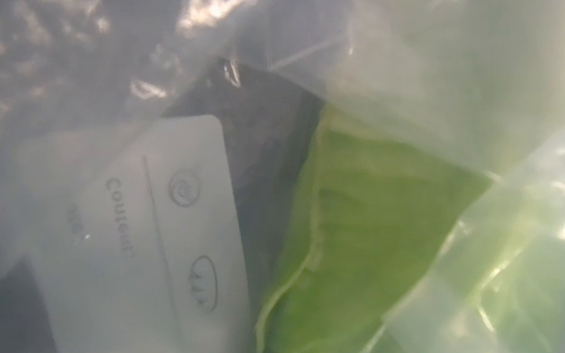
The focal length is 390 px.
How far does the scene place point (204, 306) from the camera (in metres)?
0.10

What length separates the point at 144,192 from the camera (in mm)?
94

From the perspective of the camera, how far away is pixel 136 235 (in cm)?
9.5

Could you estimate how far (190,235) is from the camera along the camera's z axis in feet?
0.33

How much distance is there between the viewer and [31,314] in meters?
0.09

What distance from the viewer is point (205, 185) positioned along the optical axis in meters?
0.10

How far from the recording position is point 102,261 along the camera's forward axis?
0.09 meters

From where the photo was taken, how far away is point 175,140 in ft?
0.30

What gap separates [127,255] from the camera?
9.5cm
